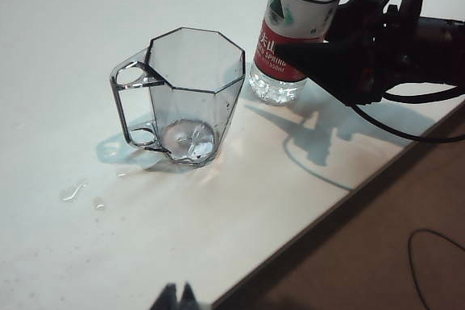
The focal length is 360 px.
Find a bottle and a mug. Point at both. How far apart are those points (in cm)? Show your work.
Bottle: pixel (295, 22), depth: about 32.6 cm
Mug: pixel (187, 91), depth: about 26.2 cm
Difference across the image: about 11.6 cm
Depth difference = 32.6 - 26.2 = 6.4 cm
Straight-line distance = sqrt(difference across the image^2 + depth difference^2) = sqrt(11.6^2 + 6.4^2) = 13.2 cm
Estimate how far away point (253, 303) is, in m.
0.861
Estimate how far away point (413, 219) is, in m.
1.061
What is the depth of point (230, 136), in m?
0.376
